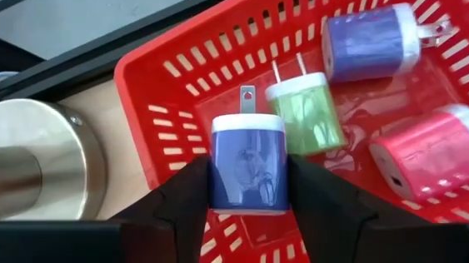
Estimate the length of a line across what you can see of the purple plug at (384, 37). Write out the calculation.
True span ≈ 3.0 cm
Edges: (378, 8), (392, 76)
Apparent span = √((392 - 378)² + (76 - 8)²) = 69 px
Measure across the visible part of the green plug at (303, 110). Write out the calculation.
True span ≈ 3.3 cm
Edges: (294, 77), (316, 153)
Apparent span = √((316 - 294)² + (153 - 77)²) = 79 px
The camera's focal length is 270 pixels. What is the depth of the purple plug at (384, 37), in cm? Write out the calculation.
Distance from the camera = focal length · true span / apparent span = 270 · 3.0 / 69 = 11.7 cm
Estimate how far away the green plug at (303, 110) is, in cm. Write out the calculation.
Distance from the camera = focal length · true span / apparent span = 270 · 3.3 / 79 = 11.3 cm
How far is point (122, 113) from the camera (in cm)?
16.8
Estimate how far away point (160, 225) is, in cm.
5.2
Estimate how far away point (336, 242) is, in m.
0.068
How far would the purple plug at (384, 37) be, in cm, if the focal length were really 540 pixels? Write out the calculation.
Distance from the camera = focal length · true span / apparent span = 540 · 3.0 / 69 = 23.5 cm
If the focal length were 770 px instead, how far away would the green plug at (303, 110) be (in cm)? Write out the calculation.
Distance from the camera = focal length · true span / apparent span = 770 · 3.3 / 79 = 32.2 cm
